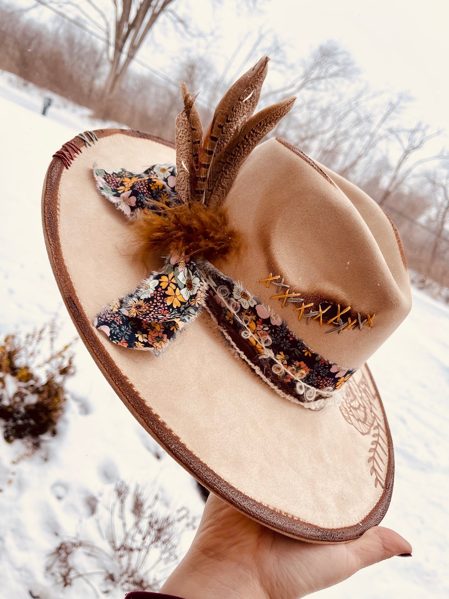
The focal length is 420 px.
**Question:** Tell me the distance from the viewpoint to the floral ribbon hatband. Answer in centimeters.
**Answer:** 33.6

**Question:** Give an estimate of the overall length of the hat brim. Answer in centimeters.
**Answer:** 36.0

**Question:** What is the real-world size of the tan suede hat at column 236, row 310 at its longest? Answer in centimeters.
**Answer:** 35.4

